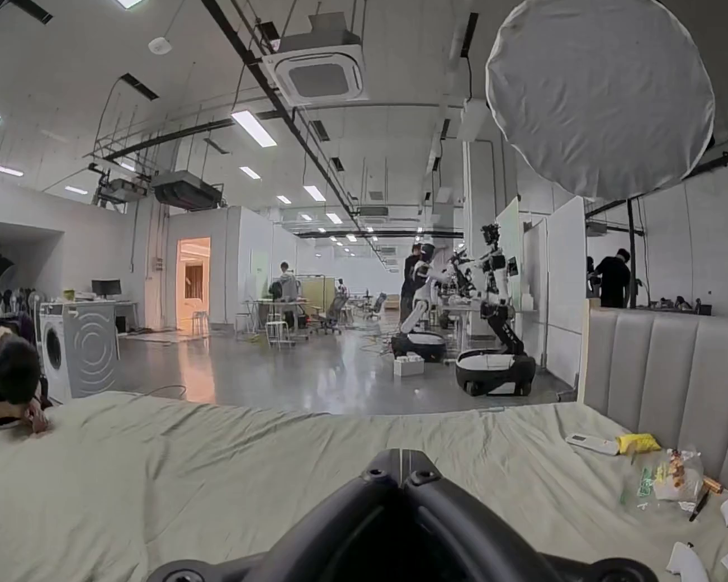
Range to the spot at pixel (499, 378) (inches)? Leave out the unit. 94.7
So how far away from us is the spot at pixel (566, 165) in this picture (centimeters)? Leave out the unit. 97.3
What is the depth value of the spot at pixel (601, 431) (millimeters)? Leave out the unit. 664
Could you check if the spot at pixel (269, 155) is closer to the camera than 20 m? yes
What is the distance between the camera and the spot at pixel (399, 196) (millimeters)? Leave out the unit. 7830
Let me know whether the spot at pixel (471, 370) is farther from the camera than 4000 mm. no
